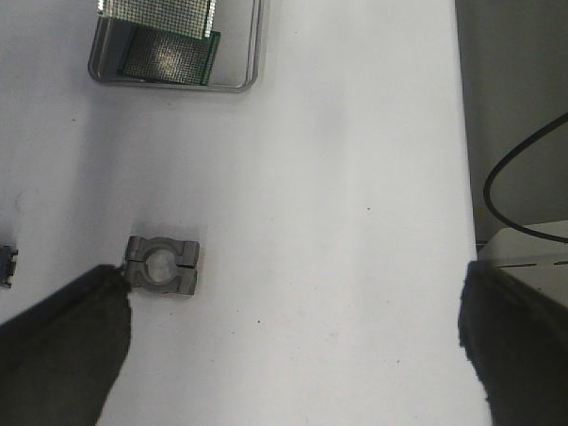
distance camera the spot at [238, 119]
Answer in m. 0.39
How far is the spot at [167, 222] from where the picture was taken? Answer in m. 0.37
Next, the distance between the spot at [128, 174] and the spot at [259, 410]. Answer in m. 0.21
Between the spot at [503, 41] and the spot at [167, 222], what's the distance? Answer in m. 1.21
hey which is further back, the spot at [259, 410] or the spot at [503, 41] spot at [503, 41]
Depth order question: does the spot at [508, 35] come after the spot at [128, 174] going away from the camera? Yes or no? Yes
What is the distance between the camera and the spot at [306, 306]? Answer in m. 0.35
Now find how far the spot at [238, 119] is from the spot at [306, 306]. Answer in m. 0.16
